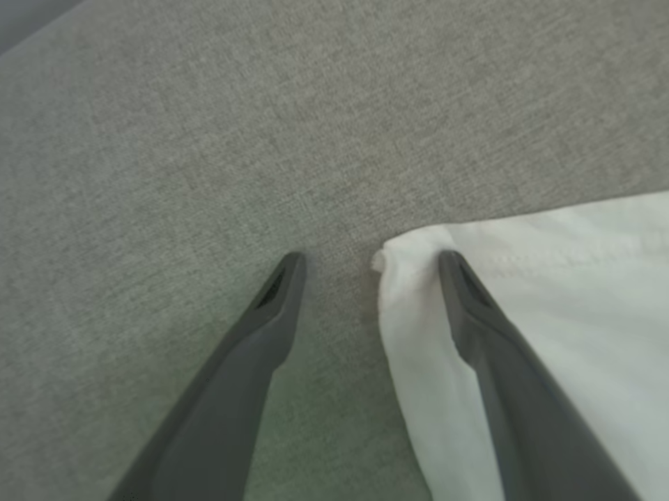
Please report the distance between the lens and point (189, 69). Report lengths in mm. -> 102
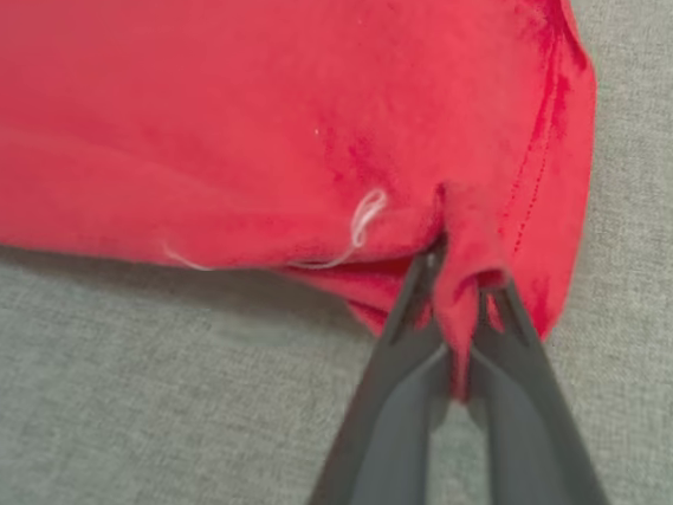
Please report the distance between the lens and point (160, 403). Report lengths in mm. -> 153
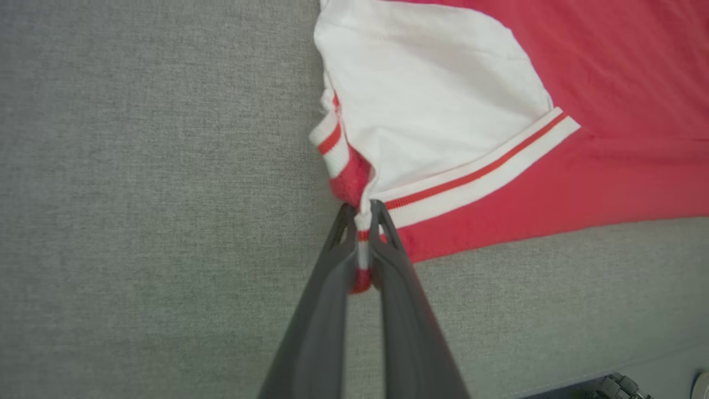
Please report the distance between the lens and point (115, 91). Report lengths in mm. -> 121
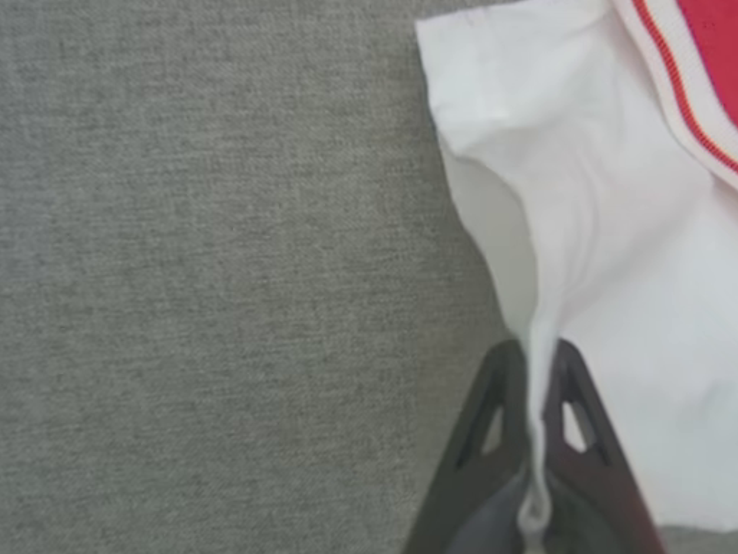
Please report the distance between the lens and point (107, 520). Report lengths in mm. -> 169
